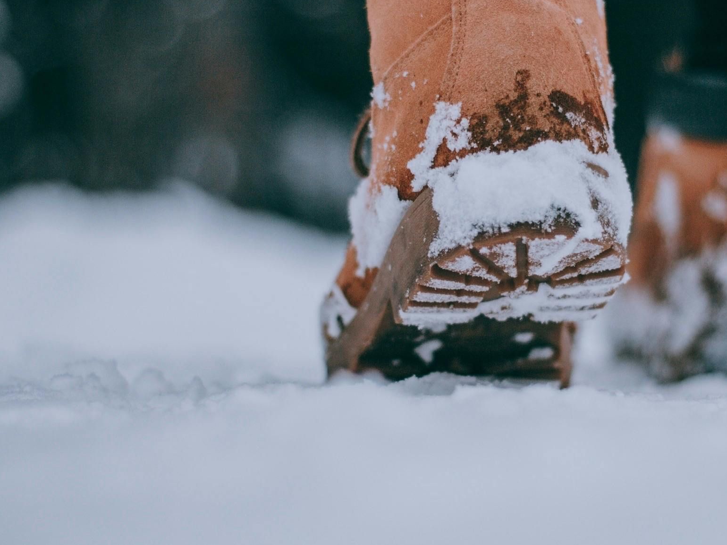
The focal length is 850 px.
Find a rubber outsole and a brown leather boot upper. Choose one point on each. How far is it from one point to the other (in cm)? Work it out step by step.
Rubber outsole: pixel (478, 302), depth ≈ 35.3 cm
Brown leather boot upper: pixel (472, 73), depth ≈ 35.2 cm
Difference across the image ≈ 9.5 cm
Depth difference = 35.3 - 35.2 = 0.1 cm
Straight-line distance = √(difference across the image² + depth difference²) = √(9.5² + 0.1²) = 9.5 cm
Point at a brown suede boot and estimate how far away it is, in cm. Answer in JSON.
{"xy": [481, 170], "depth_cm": 33.2}
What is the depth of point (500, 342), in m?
0.399
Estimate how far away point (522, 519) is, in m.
0.273
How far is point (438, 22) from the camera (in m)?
0.370
